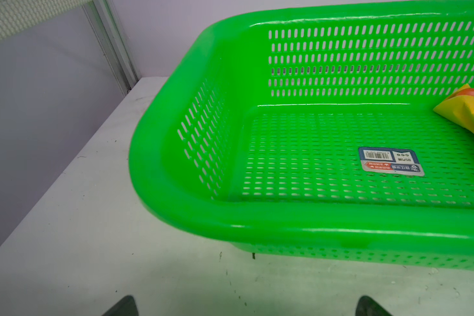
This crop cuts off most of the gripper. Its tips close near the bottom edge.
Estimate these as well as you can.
1. Left or right of the gripper: the green basket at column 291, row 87?
Options: left | right
right
2. Along the gripper's pointing direction, how far is the fingertip plane from the green basket?
Options: 35.4 cm | 23.8 cm
23.8 cm
